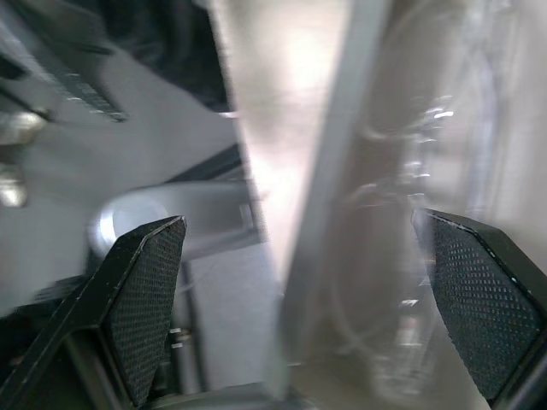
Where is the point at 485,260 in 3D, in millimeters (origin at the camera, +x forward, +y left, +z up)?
(71, -45, -12)

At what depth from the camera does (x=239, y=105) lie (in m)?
0.17

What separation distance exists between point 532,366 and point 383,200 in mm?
74

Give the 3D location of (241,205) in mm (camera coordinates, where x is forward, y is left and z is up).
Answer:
(403, 36, -1)

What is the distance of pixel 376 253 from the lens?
0.12 m

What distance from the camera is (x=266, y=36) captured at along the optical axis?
0.549 feet

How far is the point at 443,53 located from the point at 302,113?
0.189ft

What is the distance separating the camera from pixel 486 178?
0.11m

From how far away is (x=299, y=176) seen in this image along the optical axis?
14.5 cm

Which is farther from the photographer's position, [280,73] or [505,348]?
[280,73]

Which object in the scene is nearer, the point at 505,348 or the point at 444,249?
the point at 505,348

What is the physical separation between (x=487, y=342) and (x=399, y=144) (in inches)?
3.02

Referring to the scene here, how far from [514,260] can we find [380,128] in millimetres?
75

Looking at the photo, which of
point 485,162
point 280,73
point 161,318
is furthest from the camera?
point 280,73

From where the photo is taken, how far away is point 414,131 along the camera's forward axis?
126 mm

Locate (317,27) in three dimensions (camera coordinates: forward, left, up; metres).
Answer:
(0.151, -0.020, 0.080)

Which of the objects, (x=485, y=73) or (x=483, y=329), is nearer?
(x=483, y=329)

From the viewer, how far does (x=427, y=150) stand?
123 millimetres

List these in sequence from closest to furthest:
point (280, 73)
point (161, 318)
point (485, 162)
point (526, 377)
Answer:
point (526, 377) → point (161, 318) → point (485, 162) → point (280, 73)

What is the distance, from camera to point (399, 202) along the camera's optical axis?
124mm

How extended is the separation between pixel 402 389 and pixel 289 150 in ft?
0.33

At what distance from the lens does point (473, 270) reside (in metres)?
0.07

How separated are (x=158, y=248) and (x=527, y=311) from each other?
77 mm
